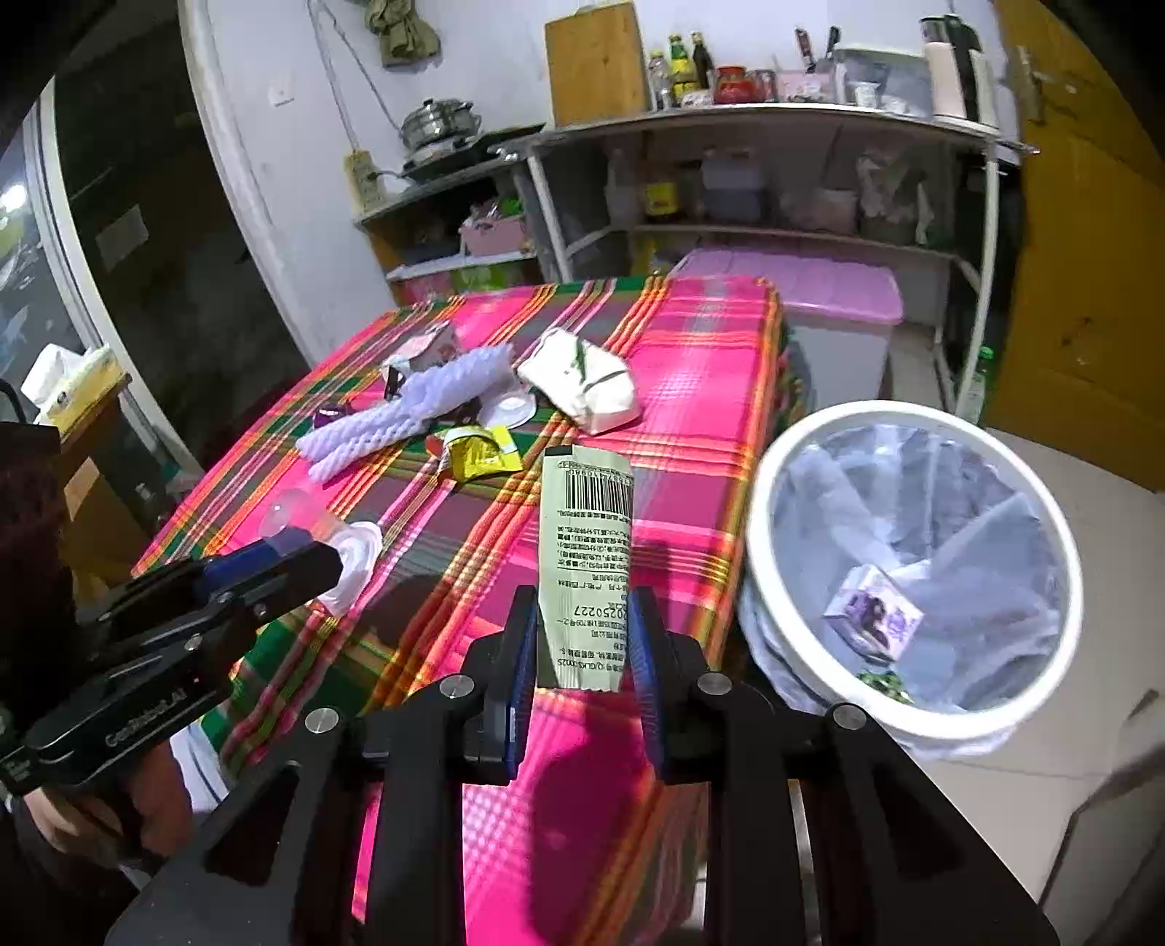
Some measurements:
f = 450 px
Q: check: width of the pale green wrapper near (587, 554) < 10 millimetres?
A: Nope.
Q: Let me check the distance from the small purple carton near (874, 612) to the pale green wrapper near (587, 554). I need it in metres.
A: I'd say 0.290 metres.
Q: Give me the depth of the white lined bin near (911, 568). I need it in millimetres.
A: Estimated at 316 millimetres.
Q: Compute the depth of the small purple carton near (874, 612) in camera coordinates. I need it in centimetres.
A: About 28.7 centimetres.
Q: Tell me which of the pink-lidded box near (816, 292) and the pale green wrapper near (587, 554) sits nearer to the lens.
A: The pale green wrapper, I think.
